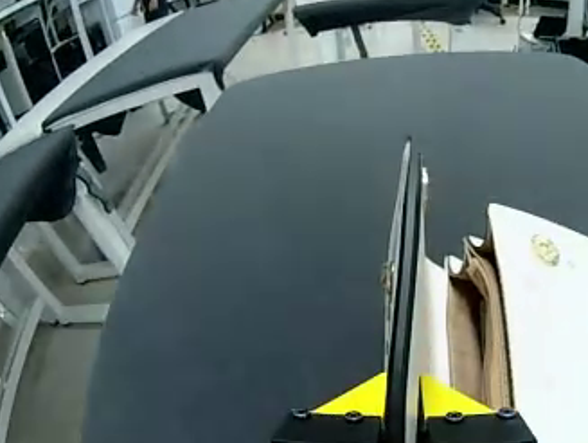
How much distance separates the camera from the point at <507, 107>?
0.44 m.
The point at <358, 45> is how far from the camera?
Around 1.45 m.
depth of the point at <103, 81>
Maybe 1.20 m.
Please compare the point at <418, 96> and the point at <124, 62> and say which is nearer to the camera.
The point at <418, 96>, it seems.
Which object has the greater depth, the point at <103, 316> or the point at <231, 4>?
The point at <231, 4> lies farther out.
What's the straight distance from the point at <358, 45> over to the point at <231, 4>?
Straight line: 0.88 m.
